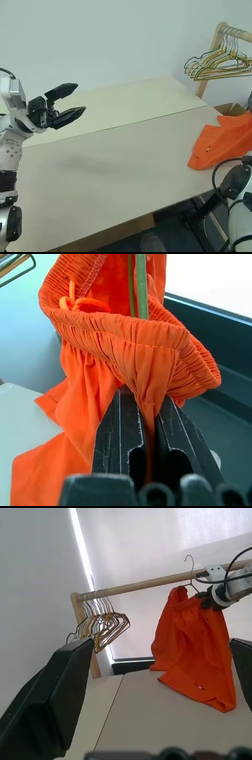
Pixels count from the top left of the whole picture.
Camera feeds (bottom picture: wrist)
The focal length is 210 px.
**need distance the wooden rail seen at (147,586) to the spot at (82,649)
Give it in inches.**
Approx. 26.9 inches.

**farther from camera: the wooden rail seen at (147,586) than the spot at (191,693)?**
Yes.

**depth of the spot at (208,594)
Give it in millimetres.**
Approx. 509 millimetres.

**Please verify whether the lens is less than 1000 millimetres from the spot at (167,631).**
Yes.

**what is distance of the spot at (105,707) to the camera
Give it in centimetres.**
Approx. 59.4 centimetres.

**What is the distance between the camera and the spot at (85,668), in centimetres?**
Approx. 9.3 centimetres.

